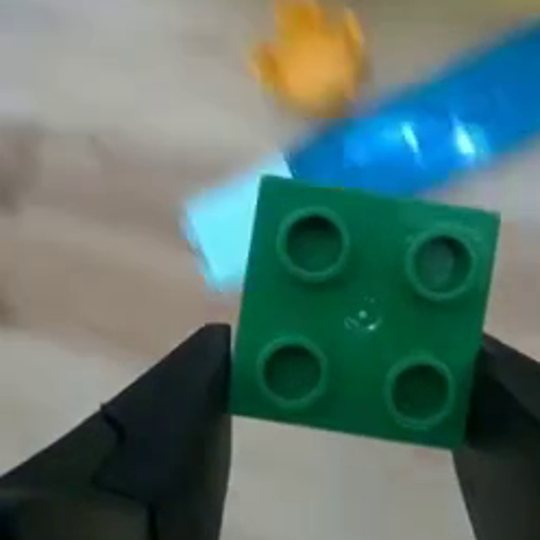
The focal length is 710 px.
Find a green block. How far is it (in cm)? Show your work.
Pixel: (364, 327)
Edges: (242, 292), (483, 333)
Size in pixels = sqrt((483 - 242)**2 + (333 - 292)**2) = 244 px
Actual size ~ 3.0 cm
Depth = focal length * actual size / size in pixels = 710 * 3.0 / 244 = 8.7 cm
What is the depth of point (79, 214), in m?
0.267
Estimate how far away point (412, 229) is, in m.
0.086
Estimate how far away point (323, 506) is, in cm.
23.3
